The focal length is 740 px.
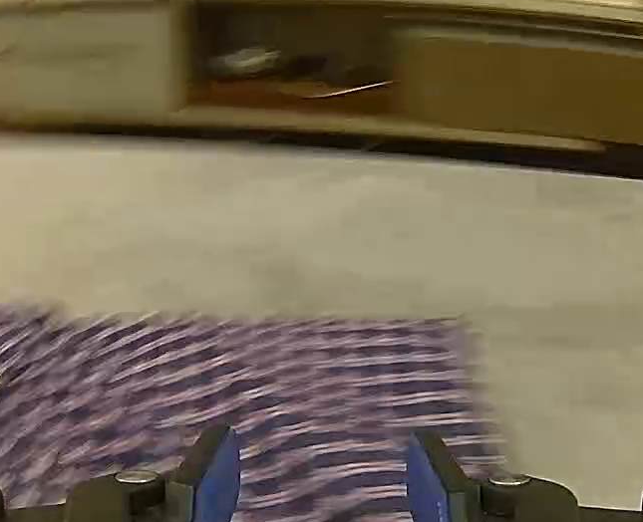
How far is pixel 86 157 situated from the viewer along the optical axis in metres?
0.639

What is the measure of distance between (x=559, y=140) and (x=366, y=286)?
125.3cm

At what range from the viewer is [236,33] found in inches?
71.82

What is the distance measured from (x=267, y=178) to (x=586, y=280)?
0.262 meters

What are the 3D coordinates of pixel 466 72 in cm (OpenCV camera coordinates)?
(30.7, -40.4, 153.7)

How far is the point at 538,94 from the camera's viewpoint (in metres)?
1.526

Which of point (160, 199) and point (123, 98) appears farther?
point (123, 98)

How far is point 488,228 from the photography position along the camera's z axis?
511mm

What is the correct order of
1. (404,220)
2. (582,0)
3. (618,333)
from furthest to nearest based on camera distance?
1. (582,0)
2. (404,220)
3. (618,333)

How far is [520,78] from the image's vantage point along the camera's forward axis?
1516 mm

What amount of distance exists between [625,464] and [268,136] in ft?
5.153

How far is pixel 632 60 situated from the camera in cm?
144.1

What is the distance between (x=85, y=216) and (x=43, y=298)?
11.6 cm

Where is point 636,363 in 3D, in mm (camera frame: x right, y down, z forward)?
(171, 55, 377)

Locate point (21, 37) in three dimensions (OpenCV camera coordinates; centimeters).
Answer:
(-75.0, -56.2, 170.4)

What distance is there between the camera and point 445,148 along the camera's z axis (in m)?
1.690

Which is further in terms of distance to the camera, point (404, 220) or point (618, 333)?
point (404, 220)

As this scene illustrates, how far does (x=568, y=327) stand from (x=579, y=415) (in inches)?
2.98

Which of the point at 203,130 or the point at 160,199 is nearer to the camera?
the point at 160,199

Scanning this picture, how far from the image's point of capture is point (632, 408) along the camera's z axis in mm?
344

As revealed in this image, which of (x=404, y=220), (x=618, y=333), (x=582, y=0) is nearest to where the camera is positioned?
(x=618, y=333)

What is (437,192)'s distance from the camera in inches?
22.27

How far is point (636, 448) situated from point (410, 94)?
4.420 ft
